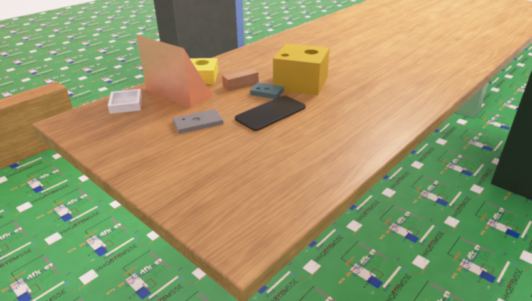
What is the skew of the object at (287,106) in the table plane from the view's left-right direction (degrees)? 42 degrees.
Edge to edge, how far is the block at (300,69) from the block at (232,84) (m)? 0.043 meters.
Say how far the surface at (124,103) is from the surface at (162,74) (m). 0.104 meters.
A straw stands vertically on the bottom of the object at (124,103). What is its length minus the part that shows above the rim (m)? 0.012 meters.
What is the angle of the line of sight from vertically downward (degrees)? 57 degrees.
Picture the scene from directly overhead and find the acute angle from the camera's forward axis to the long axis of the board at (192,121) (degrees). 67 degrees.
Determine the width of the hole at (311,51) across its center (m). 0.034 meters.
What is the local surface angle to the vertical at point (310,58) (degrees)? 90 degrees.
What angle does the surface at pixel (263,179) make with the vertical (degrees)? 90 degrees.
